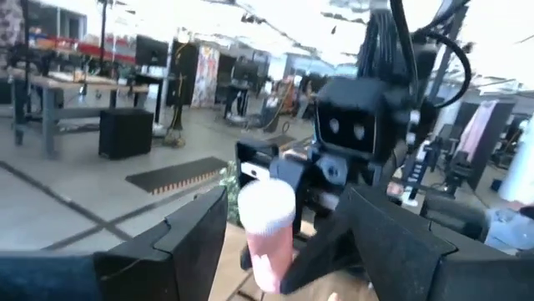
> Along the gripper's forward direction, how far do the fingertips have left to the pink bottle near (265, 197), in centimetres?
That'd be 1.9 centimetres.
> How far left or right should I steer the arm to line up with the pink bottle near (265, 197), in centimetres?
1.2 centimetres left.
